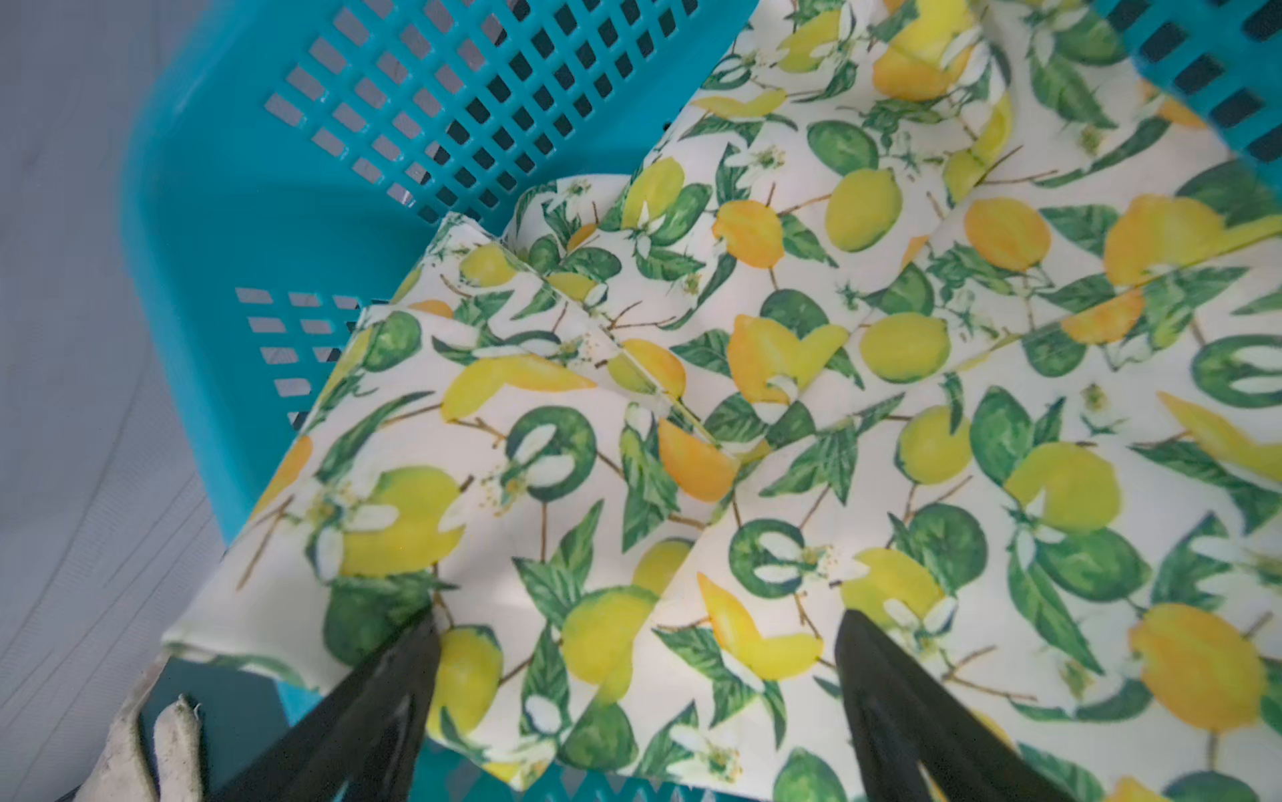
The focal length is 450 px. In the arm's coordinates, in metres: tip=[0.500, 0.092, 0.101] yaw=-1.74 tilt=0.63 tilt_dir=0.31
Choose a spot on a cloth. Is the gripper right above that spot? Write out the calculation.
Cloth: at (879, 363)
Where the gripper would land: (643, 630)
Offset right in the image ≈ 0.058 m
Offset up in the image ≈ 0.060 m
Image right, in the arm's axes = (cos(yaw), sin(yaw)) = (cos(-1.74), sin(-1.74)) = (-0.168, -0.986)
Image up, in the arm's axes = (-sin(yaw), cos(yaw)) = (0.986, -0.168)
Move = offset right × image right + offset up × image up = 0.058 × (-0.168, -0.986) + 0.060 × (0.986, -0.168) = (0.049, -0.067) m
New position = tip + move = (0.500, 0.092) + (0.049, -0.067) = (0.549, 0.025) m
Length of the move = √(0.049² + (-0.067)²) = 0.083 m
Lined up (within 0.02 m)? 0.083 ≥ 0.02, so no
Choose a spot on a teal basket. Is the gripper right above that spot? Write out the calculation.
Teal basket: at (336, 121)
Where the gripper would land: (643, 630)
Offset right in the image ≈ -0.105 m
Offset up in the image ≈ 0.138 m
Image right, in the arm's axes = (cos(yaw), sin(yaw)) = (cos(-1.74), sin(-1.74)) = (-0.168, -0.986)
Image up, in the arm's axes = (-sin(yaw), cos(yaw)) = (0.986, -0.168)
Move = offset right × image right + offset up × image up = -0.105 × (-0.168, -0.986) + 0.138 × (0.986, -0.168) = (0.154, 0.080) m
New position = tip + move = (0.500, 0.092) + (0.154, 0.080) = (0.654, 0.172) m
Length of the move = √(0.154² + 0.080²) = 0.174 m
Lined up (within 0.02 m)? 0.174 ≥ 0.02, so no
